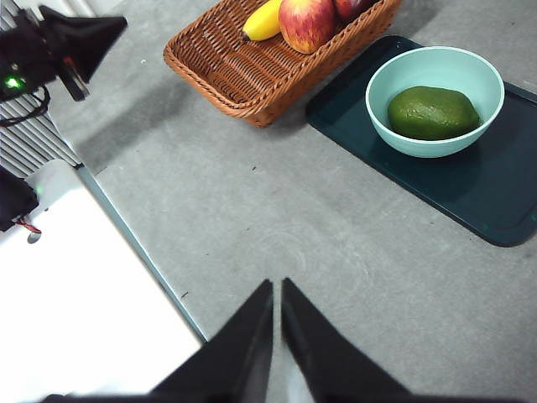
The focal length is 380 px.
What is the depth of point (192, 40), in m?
0.505
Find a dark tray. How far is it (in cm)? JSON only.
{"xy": [483, 185], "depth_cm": 35.7}
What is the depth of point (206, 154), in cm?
47.0
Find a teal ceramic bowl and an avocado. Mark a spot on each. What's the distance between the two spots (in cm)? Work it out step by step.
Teal ceramic bowl: at (456, 69), depth ≈ 37.6 cm
Avocado: at (422, 112), depth ≈ 35.1 cm
Offset across the image ≈ 6.5 cm
Depth offset = 37.6 - 35.1 = 2.5 cm
Total distance = √(offset across the image² + depth offset²) = √(6.5² + 2.5²) = 7.0 cm
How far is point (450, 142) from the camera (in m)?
0.324
